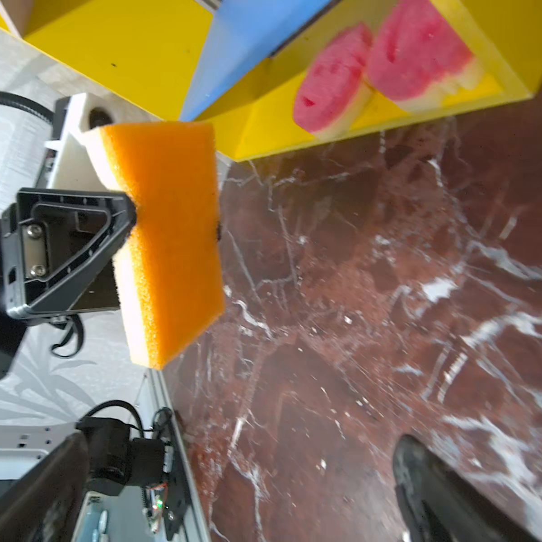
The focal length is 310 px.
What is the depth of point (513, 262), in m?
0.181
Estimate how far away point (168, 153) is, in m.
0.157
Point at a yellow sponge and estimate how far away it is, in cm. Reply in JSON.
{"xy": [153, 161], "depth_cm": 15.1}
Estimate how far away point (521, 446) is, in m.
0.155
